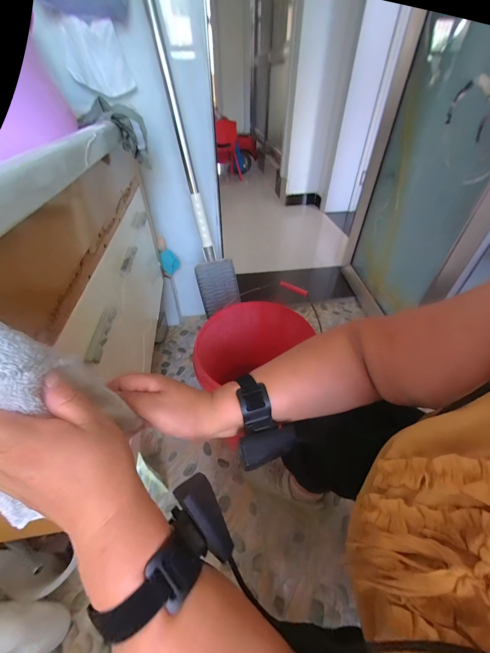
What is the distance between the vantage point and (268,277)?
5.197ft

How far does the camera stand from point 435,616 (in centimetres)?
18.0

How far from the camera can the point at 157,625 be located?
0.564 feet

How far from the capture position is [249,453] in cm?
28.5

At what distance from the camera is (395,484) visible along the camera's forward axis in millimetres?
255

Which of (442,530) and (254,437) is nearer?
(442,530)

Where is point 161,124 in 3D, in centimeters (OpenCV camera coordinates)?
(-25.6, -61.9, 80.5)

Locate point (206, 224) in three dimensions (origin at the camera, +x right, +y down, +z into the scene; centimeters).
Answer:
(-11.2, -29.4, 75.9)

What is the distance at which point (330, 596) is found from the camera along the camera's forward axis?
59.0cm

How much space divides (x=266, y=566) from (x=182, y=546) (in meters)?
0.58

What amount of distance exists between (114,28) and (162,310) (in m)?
0.84

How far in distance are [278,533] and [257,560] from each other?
0.252 feet

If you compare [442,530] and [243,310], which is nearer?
[442,530]

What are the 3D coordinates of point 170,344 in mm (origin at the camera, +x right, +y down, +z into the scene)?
(-326, 80, 1160)

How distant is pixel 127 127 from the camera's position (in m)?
0.51

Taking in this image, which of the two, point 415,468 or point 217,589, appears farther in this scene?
point 415,468

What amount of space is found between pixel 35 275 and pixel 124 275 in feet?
1.69

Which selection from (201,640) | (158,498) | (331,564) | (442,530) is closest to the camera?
(201,640)

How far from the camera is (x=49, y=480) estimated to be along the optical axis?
0.18 m

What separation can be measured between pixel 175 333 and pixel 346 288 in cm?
89.7

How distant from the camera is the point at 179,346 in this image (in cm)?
115.1

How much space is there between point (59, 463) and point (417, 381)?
31.0cm

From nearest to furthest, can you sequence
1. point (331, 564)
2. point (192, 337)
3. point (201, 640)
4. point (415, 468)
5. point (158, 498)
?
point (201, 640) < point (415, 468) < point (331, 564) < point (158, 498) < point (192, 337)
